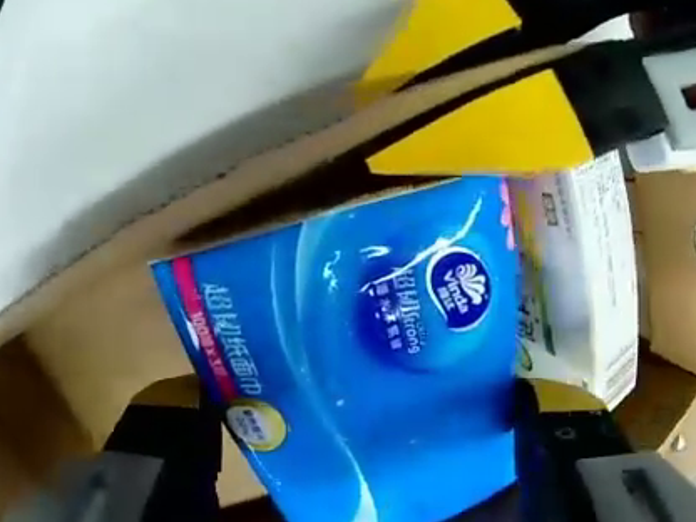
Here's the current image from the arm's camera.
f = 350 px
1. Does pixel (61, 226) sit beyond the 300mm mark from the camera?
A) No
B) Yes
A
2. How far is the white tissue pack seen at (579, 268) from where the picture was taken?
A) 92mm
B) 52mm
A
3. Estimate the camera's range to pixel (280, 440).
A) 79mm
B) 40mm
A
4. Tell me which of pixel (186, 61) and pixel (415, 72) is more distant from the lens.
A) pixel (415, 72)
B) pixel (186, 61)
B
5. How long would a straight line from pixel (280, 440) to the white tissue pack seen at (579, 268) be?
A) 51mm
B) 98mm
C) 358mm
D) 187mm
B
